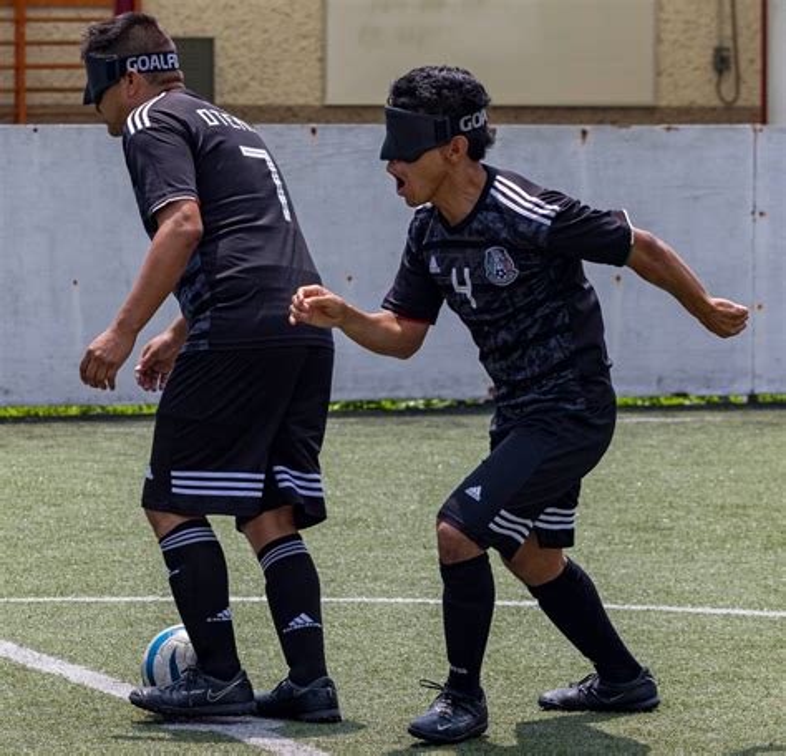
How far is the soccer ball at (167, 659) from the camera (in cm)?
1209.4
